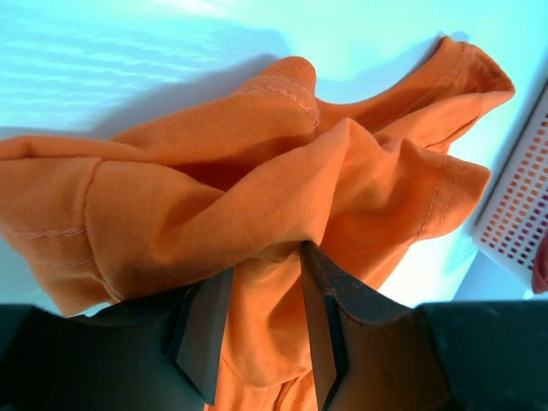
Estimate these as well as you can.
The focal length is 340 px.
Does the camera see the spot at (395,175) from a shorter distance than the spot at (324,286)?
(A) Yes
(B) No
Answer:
B
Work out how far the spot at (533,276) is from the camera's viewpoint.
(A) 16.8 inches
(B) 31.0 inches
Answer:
A
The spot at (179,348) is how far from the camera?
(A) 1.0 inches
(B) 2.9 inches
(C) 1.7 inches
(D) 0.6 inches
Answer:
B
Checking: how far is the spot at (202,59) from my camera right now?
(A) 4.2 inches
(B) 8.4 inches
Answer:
A
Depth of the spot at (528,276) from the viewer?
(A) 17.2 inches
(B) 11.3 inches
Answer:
A
